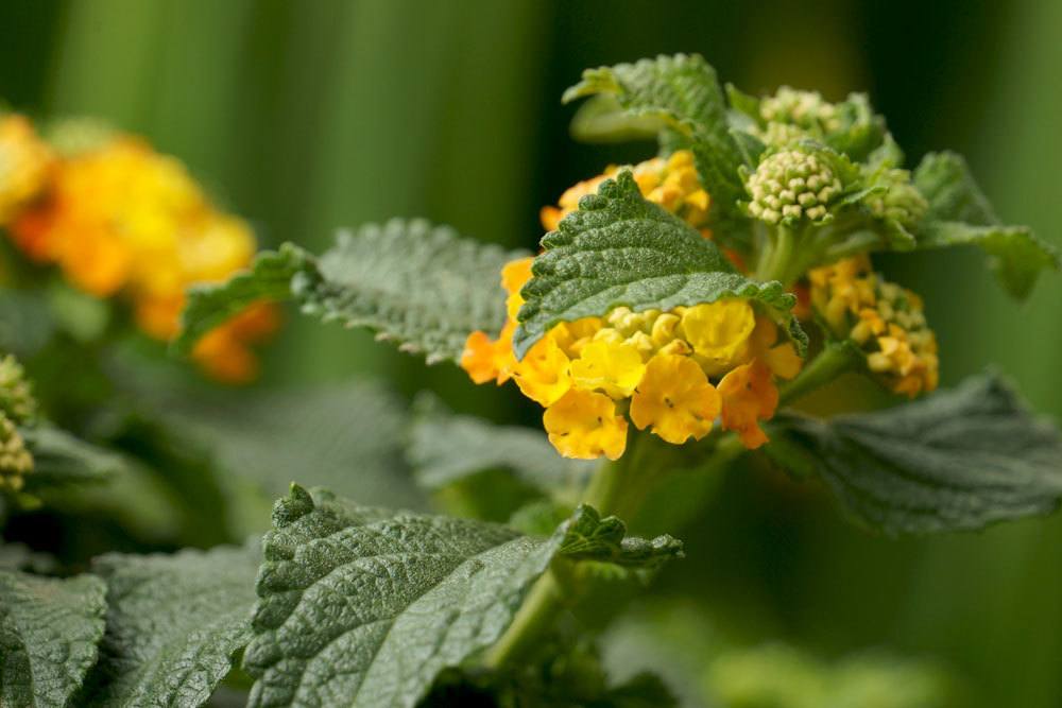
What's the depth to the green leaf at (632,266)? Round it. Its depth is about 0.15 m.
From where the camera stands, is the green stem at (548,590) or the yellow flower cluster at (643,373) closer? Pretty sure it's the yellow flower cluster.
Find the depth of the small yellow floret at (674,399). Round it. 0.16 m from the camera.
Depth estimate for the unopened green bud at (792,188), please. Round it. Around 0.16 m.
For the log: distance between the green stem at (548,590) and the small yellow floret at (674,399)? Round it. ~0.03 m
The flower head at (878,323) to the yellow flower cluster at (643,373), how far? Round it. Just about 0.03 m.
